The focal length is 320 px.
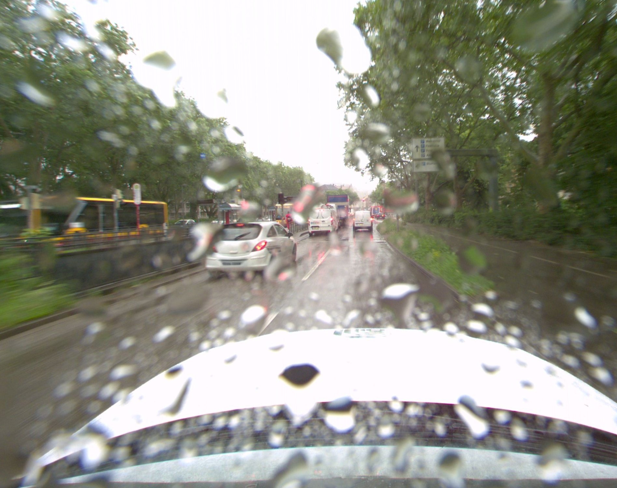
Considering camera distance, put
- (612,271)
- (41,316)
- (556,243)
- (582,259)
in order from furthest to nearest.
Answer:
(556,243), (582,259), (612,271), (41,316)

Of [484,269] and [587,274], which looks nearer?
[587,274]

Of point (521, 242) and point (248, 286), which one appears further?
point (521, 242)

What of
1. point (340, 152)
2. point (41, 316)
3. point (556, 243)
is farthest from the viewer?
point (340, 152)

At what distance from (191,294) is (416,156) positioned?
43.8 feet

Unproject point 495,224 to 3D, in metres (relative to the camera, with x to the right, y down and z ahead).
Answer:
(9.30, -0.92, 14.52)

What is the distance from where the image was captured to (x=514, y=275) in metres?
6.44

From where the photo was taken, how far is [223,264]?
27.0ft

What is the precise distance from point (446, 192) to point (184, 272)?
13.4m

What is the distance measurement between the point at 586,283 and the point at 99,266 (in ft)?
31.1

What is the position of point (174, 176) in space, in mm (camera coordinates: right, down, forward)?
(-18051, -9398, 46075)

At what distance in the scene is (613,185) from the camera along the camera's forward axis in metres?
7.56

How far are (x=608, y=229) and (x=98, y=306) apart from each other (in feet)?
40.3

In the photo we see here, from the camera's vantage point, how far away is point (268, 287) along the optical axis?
813 centimetres

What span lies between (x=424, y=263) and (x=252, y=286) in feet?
15.3

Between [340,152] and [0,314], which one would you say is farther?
[340,152]

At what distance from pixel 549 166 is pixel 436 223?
18.3 m

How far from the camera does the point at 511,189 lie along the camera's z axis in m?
34.5

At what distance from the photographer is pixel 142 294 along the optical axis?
7626 mm

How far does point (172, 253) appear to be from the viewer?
933cm

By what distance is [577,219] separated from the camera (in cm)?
914

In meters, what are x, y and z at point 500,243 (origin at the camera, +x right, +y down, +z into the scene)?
(7.75, 0.03, 11.85)

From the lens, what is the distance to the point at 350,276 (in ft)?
128
